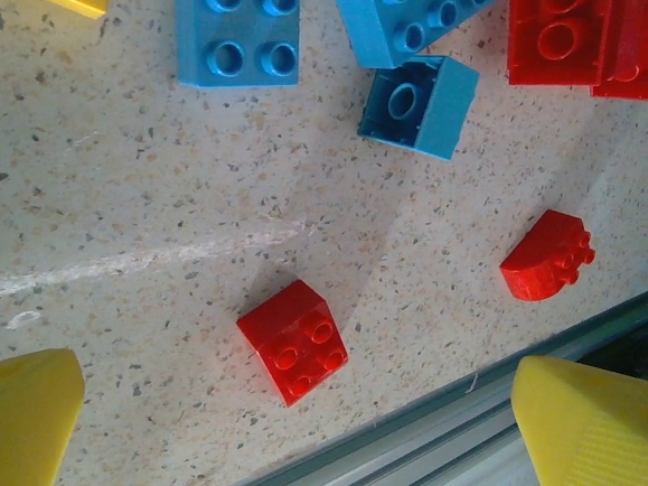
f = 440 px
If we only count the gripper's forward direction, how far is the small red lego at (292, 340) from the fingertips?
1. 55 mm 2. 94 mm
1. 55 mm

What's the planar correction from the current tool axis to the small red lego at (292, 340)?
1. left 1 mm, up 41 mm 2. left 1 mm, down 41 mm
2. left 1 mm, down 41 mm

